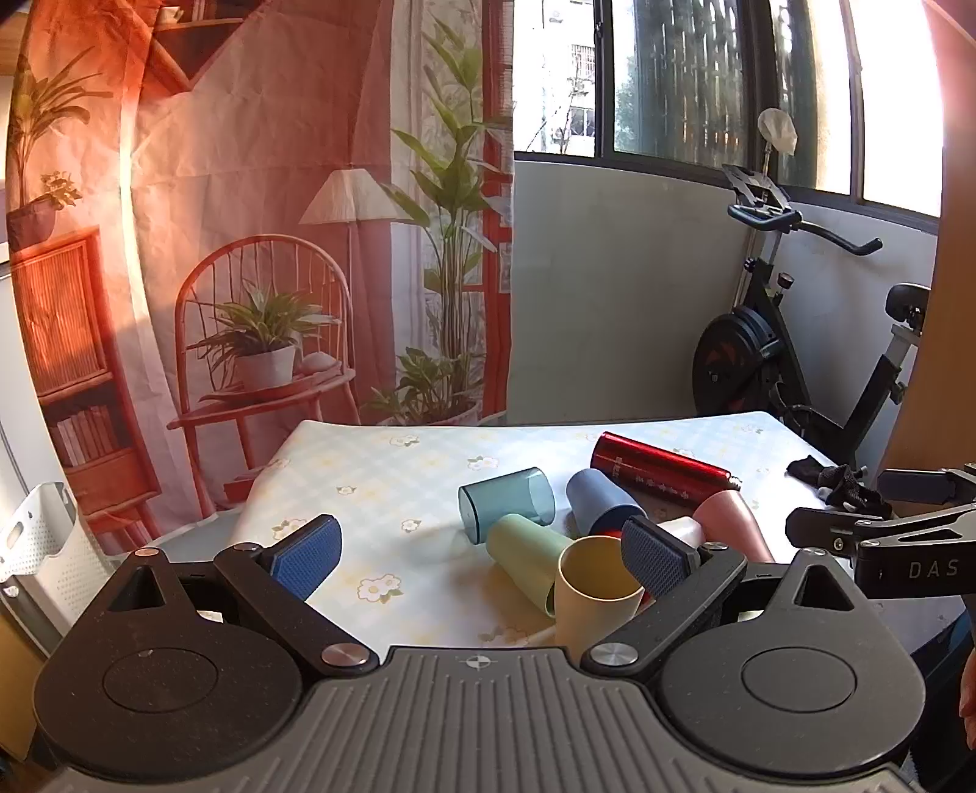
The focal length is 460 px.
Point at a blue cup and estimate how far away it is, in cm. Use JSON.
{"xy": [601, 505], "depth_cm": 45.7}
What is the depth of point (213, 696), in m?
0.045
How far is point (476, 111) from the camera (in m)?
1.006
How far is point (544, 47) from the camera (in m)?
1.287
